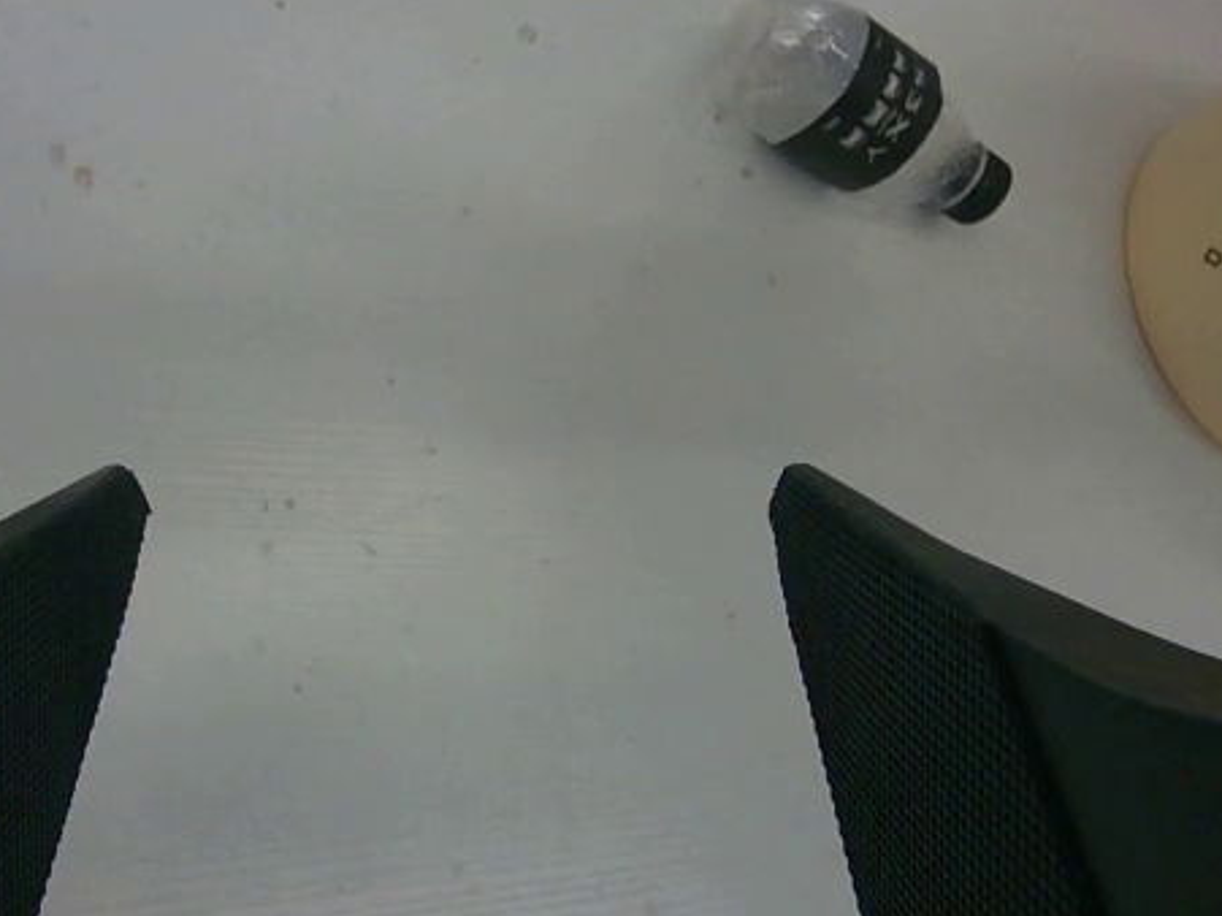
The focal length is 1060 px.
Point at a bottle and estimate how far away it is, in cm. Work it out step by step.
Pixel: (825, 85)
Edges: (821, 176), (911, 51)
Span in pixels = √((911 - 821)² + (176 - 51)²) = 154 px
Physical span ≈ 5.8 cm
Distance from the camera = focal length · physical span / span in pixels = 1060 · 5.8 / 154 = 39.9 cm
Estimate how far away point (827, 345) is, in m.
0.437
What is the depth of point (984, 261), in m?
0.478
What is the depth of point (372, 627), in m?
0.347
